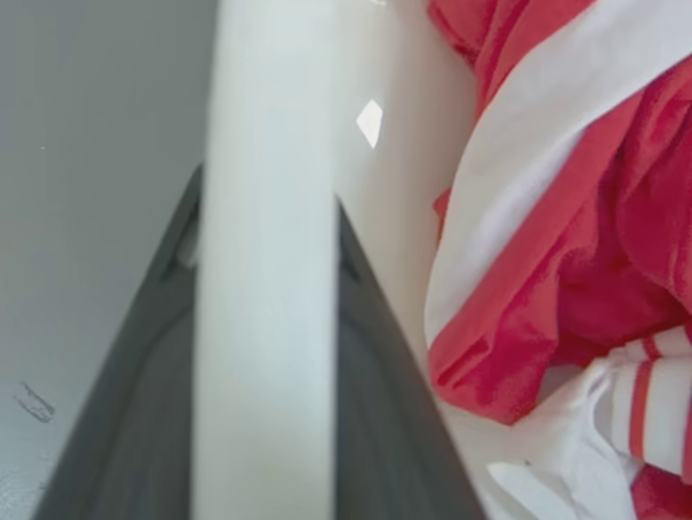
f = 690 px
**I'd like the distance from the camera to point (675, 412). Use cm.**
It's 18.4 centimetres away.

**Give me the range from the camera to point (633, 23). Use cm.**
Somewhere near 16.9 centimetres.

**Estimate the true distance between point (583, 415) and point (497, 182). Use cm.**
About 6.2 centimetres apart.

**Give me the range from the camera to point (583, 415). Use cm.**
Around 18.9 centimetres.

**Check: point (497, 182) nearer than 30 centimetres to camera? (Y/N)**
Y

